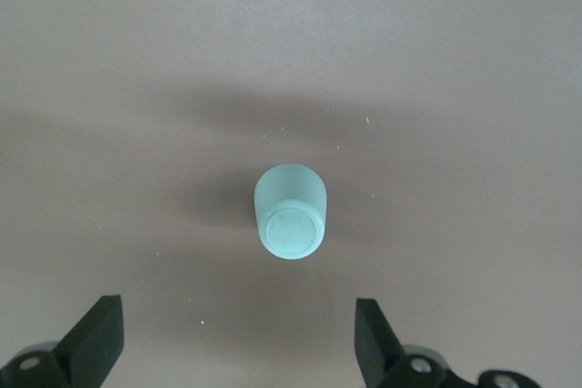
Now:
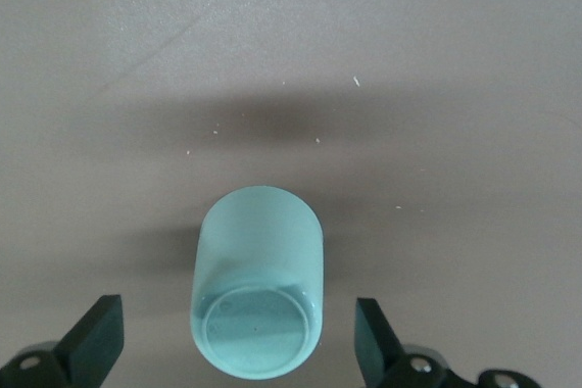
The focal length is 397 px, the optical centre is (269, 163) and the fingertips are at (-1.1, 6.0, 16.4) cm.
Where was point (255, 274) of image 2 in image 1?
[298, 204]
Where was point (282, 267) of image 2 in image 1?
[310, 203]
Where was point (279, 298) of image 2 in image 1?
[307, 217]
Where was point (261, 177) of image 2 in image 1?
[300, 160]
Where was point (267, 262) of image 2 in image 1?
[303, 200]
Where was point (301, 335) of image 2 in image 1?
[313, 237]
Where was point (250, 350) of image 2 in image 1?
[287, 241]
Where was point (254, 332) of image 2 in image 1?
[291, 232]
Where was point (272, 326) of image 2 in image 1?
[300, 230]
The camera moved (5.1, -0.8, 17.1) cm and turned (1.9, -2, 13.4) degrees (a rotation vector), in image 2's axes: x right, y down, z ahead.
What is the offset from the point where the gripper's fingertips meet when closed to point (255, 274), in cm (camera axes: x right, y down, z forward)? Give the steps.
Match in image 1: (298, 204)
Lens distortion: small
With the camera's turn undone = (298, 204) rotated by (-1.9, 2, -13.4) degrees = (322, 208)
Parallax in x = 322 − 255 = 67 px
Pixels from centre = 322 − 269 = 53 px
Depth = (focal length × move right − pixels from centre × move ahead) ÷ parallax = (397 × 5.1 − 53 × 17.1) ÷ 67 = (2024.7 − 906.3) ÷ 67 = 1118.4 ÷ 67 = 16.7 cm
Right of the camera = (x − centre x) × depth ÷ focal length = (255 − 269) × 16.7 ÷ 397 = -0.6 cm
Down from the camera = (y − centre y) × depth ÷ focal length = (274 − 163) × 16.7 ÷ 397 = 4.7 cm
From the fingertips = (right, down, depth) − fingertips = (-0.6, 4.7, 16.7) − (-1.1, 6.0, 16.4) = (0.5, -1.3, 0.3) cm
If I closed now, would that point be between the fingertips? maybe
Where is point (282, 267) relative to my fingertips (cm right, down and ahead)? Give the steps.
Match in image 1: (310, 203)
Lens distortion: small
With the camera's turn undone = (310, 203) rotated by (-1.9, 2, -13.4) degrees = (334, 204)
Parallax in y = 204 − 267 = -63 px
Pixels from centre = 204 − 163 = 41 px
Depth = (focal length × move down − pixels from centre × move ahead) ÷ parallax = (397 × (-0.8) − 41 × 17.1) ÷ (-63) = (-317.6 − 701.1) ÷ (-63) = -1018.7 ÷ (-63) = 16.2 cm
Right of the camera = (x − centre x) × depth ÷ focal length = (282 − 269) × 16.2 ÷ 397 = 0.5 cm
Down from the camera = (y − centre y) × depth ÷ focal length = (267 − 163) × 16.2 ÷ 397 = 4.2 cm
From the fingertips = (right, down, depth) − fingertips = (0.5, 4.2, 16.2) − (-1.1, 6.0, 16.4) = (1.6, -1.8, -0.2) cm
If I closed now, would that point be between the fingertips? maybe
